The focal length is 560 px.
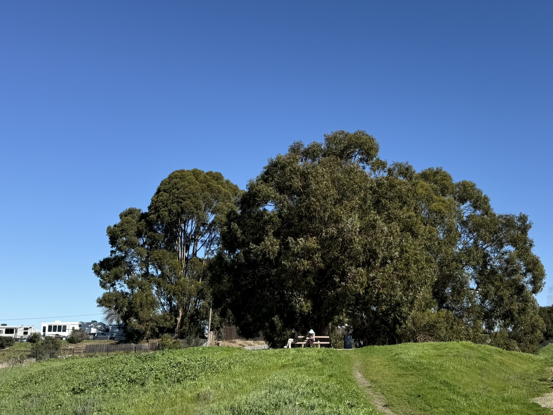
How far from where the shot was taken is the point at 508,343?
42.5m

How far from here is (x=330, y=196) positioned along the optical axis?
99.2ft

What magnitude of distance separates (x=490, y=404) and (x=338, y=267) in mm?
14765

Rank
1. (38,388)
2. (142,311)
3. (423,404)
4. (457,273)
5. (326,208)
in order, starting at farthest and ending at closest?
1. (142,311)
2. (457,273)
3. (326,208)
4. (38,388)
5. (423,404)

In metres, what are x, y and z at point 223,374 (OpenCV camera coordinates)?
(-1.70, 5.37, 17.91)

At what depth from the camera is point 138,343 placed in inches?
2006

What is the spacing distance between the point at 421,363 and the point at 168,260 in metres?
37.0

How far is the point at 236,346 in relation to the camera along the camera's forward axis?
41.2 meters

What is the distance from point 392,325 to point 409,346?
26.8 ft

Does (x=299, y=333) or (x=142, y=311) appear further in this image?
(x=142, y=311)

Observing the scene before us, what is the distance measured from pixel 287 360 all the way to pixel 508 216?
32633 millimetres

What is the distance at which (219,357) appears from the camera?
70.6 ft

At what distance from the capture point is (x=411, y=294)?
30.9 metres

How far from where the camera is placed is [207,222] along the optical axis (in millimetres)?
56066

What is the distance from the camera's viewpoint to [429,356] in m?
21.1

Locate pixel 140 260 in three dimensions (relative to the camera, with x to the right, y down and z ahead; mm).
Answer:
(-12967, 5094, 54285)

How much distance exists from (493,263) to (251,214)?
22.9 m

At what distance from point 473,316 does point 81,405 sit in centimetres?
3274

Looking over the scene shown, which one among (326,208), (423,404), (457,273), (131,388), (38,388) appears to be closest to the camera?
(423,404)

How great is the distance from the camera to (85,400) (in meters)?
16.9

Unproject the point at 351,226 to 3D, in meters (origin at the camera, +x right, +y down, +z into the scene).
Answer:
(3.97, 1.01, 29.14)

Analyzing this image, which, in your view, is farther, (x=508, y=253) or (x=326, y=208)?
(x=508, y=253)

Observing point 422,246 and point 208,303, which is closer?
point 422,246
